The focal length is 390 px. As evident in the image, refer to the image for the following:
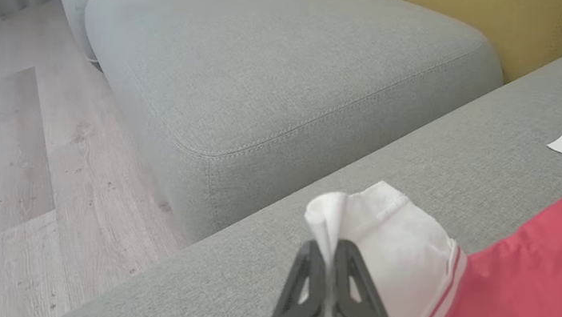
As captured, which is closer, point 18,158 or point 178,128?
point 178,128

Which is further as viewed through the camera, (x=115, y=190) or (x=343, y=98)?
(x=115, y=190)

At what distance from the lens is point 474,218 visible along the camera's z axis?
274 mm

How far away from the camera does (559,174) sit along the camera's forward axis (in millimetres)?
291

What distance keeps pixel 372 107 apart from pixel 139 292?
0.39m

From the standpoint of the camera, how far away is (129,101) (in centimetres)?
78.4

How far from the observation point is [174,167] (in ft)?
1.84

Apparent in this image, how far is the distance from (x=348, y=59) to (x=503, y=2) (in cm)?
30.5

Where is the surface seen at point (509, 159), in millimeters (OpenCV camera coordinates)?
(198, -1, 322)

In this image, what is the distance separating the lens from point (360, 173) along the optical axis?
0.37m

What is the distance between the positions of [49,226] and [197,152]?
2.254 feet

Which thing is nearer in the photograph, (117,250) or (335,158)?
(335,158)

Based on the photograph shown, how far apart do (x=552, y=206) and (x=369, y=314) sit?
0.26 m

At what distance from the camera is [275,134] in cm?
51.7

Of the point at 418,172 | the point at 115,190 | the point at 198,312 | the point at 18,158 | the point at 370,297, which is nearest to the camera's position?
the point at 370,297

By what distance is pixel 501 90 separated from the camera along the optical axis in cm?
46.8

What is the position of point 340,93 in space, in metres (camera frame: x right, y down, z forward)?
(0.084, -0.089, 0.553)

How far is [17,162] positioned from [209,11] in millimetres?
849

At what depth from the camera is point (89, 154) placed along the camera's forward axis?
4.091ft

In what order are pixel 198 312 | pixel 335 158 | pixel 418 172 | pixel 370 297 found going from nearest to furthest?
pixel 370 297, pixel 198 312, pixel 418 172, pixel 335 158

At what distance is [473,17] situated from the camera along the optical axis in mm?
720

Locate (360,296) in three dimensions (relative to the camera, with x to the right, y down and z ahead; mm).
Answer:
(18, 31, 83)

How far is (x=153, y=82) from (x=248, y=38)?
0.566ft
